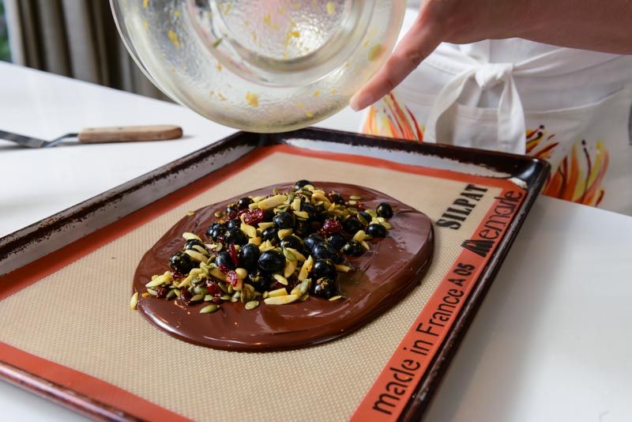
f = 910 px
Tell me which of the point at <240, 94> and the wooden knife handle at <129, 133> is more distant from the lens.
the wooden knife handle at <129, 133>
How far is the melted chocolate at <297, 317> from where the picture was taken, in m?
0.641 m
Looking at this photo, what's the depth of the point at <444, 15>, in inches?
25.6 in
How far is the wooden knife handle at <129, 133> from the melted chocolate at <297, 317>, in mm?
414 mm
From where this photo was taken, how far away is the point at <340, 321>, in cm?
63.4 cm
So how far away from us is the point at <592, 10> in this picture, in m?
0.715 m
